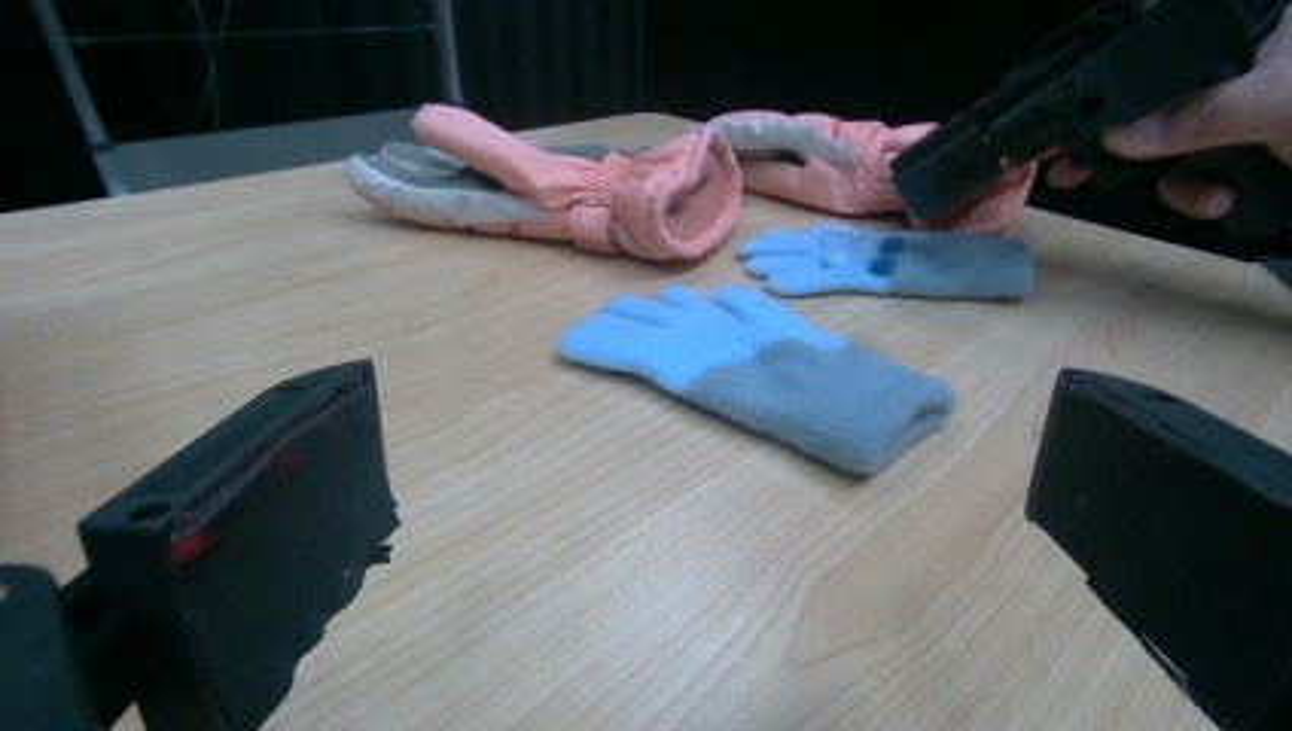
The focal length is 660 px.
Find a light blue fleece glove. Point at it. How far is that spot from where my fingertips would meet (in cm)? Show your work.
Where the fingertips would meet: at (702, 410), depth: about 11.4 cm
Light blue fleece glove: at (729, 348), depth: about 23.6 cm
Ahead = object depth - fingertip depth = 23.6 - 11.4 = 12.2 cm
Right of the fingertips: about 2.0 cm
Down from the fingertips: about -1.4 cm
Straight-line distance = sqrt(ahead^2 + right^2 + down^2) = sqrt(12.2^2 + 2.0^2 + (-1.4)^2) = 12.4 cm
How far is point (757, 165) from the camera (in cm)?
41.3
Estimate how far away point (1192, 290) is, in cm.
31.6
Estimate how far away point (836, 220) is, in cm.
38.8
